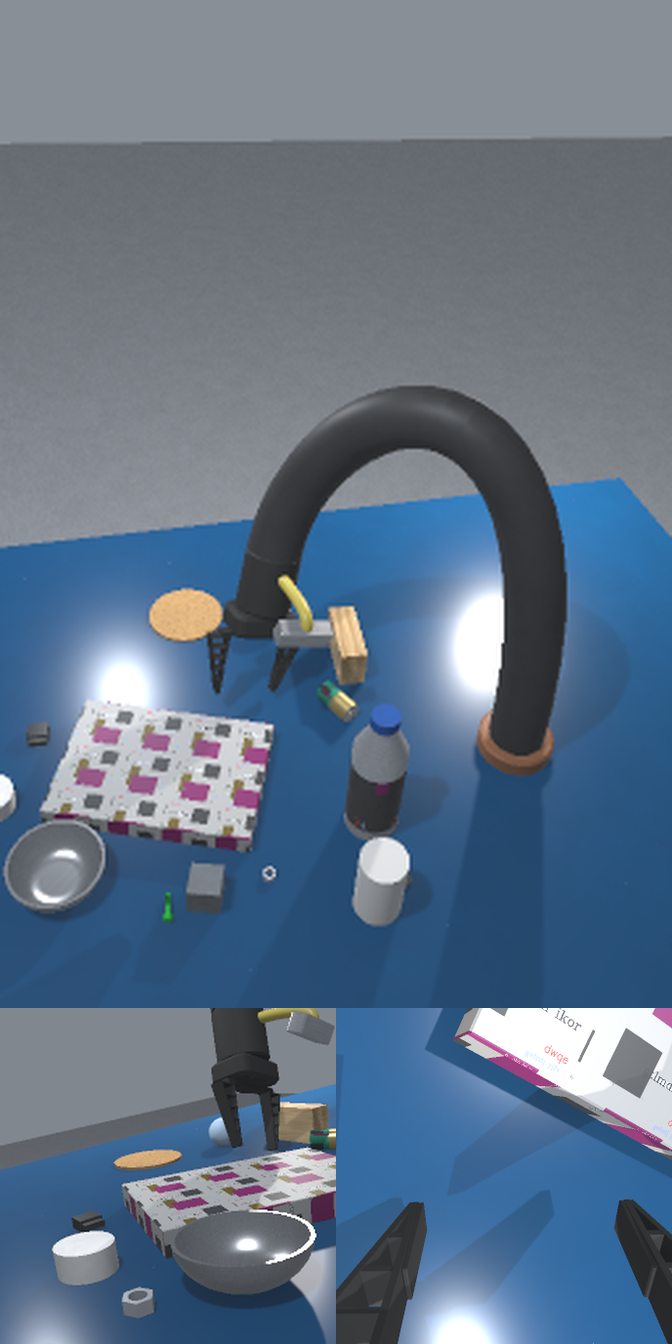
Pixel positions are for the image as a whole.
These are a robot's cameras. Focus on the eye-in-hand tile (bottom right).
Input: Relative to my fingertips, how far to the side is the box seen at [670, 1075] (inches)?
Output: 2.2 inches right
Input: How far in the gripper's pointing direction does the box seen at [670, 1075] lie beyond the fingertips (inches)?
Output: 1.1 inches
